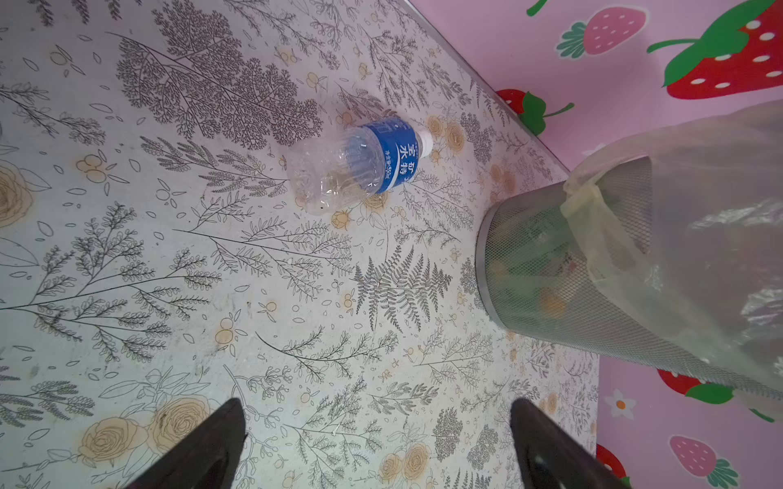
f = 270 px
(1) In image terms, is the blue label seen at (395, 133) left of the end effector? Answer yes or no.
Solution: No
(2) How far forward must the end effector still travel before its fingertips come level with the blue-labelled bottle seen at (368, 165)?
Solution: 19.4 centimeters forward.
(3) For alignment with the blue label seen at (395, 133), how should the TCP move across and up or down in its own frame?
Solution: The gripper should go 1.8 centimeters right and 6.9 centimeters up.
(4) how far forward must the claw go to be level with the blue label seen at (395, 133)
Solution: 22.1 centimeters along the approach axis.
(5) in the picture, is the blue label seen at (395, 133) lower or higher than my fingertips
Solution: The blue label seen at (395, 133) is higher in the picture.
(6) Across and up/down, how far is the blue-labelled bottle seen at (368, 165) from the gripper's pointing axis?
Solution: You'd move 0.8 centimeters left and 4.6 centimeters up.
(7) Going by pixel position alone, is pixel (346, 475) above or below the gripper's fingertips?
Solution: Pixel (346, 475) appears below the gripper's fingertips in the picture.
